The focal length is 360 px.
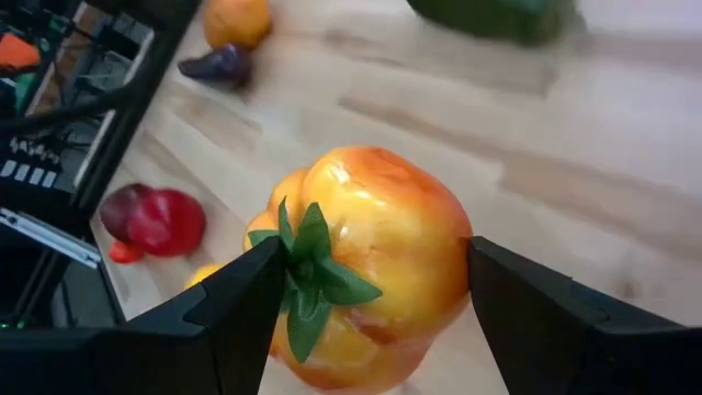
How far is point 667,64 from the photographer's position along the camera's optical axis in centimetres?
16.6

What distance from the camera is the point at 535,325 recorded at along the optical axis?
7.2cm

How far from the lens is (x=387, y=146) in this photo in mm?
255

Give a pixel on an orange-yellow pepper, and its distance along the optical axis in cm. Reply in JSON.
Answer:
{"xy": [368, 247], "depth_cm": 9.5}

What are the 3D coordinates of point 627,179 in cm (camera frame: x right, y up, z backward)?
(12.9, 0.7, -16.3)

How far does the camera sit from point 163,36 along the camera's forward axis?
0.558 meters

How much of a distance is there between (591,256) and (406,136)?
13.0 cm

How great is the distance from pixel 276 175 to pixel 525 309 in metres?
0.272

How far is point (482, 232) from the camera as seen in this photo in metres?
0.197

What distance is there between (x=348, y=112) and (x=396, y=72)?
1.92 inches

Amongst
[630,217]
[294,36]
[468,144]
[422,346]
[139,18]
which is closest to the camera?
[422,346]

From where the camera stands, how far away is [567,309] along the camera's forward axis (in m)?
0.064

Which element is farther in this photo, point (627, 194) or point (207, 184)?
point (207, 184)

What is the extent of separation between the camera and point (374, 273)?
9.4cm

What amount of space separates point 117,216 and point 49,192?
0.916 feet

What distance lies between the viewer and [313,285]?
0.323ft

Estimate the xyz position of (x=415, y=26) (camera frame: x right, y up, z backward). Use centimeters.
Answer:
(5.0, 12.8, -27.0)

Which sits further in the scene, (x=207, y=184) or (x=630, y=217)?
(x=207, y=184)
